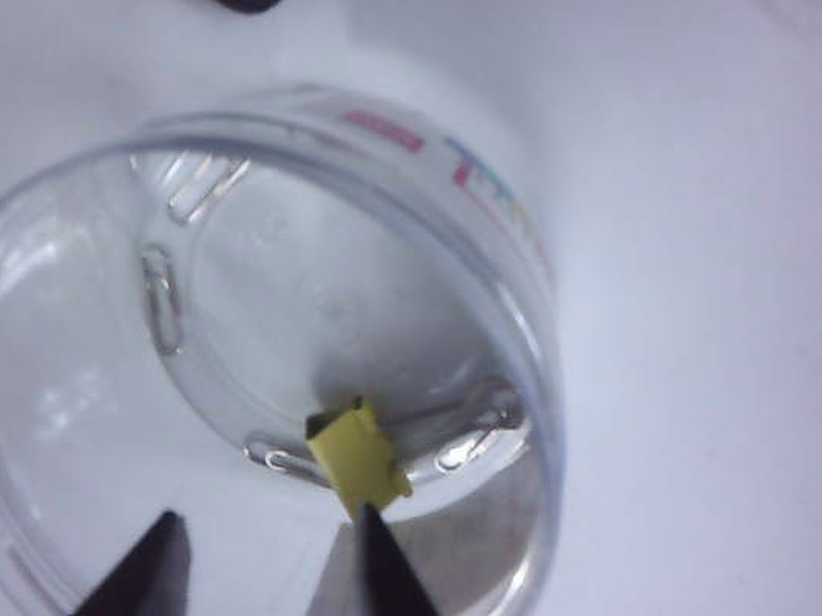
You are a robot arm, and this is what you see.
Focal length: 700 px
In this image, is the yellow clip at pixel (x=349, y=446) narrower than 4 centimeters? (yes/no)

yes

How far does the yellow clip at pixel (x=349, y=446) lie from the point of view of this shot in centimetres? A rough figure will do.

16 centimeters

